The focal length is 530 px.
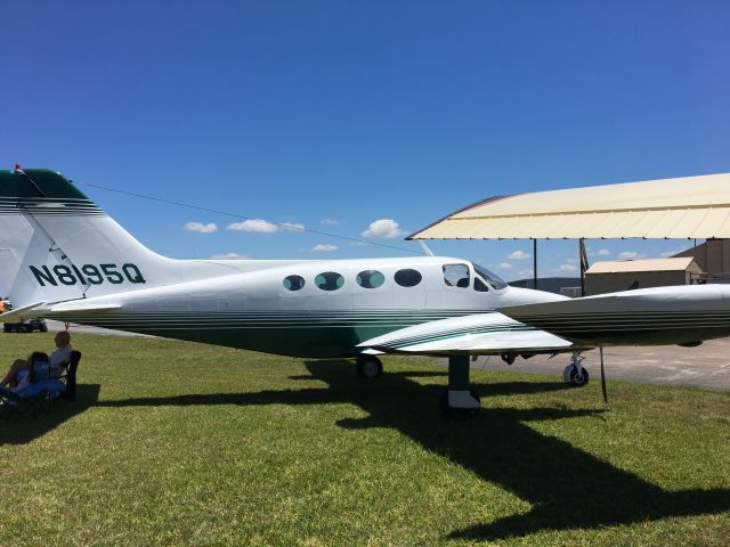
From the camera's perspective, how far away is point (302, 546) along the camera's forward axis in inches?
168

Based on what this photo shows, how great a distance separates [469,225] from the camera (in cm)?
852

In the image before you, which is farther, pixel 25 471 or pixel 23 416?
pixel 23 416

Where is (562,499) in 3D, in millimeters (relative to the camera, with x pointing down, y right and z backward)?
(2217, 1938, -5215)

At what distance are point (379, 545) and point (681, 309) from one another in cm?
362

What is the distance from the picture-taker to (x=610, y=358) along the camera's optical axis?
17.7m

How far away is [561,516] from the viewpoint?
15.8 ft

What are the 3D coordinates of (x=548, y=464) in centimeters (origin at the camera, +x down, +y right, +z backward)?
(227, 217, -632)

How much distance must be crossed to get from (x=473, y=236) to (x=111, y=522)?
563 cm

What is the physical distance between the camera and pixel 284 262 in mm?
10977

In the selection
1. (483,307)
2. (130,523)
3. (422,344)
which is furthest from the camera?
(483,307)

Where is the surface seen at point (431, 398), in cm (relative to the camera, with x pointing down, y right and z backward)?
(250, 134, -1066)

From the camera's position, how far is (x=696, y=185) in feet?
24.1

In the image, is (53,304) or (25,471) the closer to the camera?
(25,471)

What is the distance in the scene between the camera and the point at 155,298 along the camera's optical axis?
393 inches

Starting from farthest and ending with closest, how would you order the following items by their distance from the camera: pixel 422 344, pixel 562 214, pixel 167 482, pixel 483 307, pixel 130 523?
pixel 483 307, pixel 422 344, pixel 562 214, pixel 167 482, pixel 130 523

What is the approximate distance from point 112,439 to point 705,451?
306 inches

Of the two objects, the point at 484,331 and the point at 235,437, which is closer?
the point at 235,437

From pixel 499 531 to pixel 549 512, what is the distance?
2.28ft

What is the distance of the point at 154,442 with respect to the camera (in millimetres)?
7176

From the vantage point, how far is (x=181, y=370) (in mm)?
14305

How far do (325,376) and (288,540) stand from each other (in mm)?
9336

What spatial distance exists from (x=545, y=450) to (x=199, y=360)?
12.6 meters
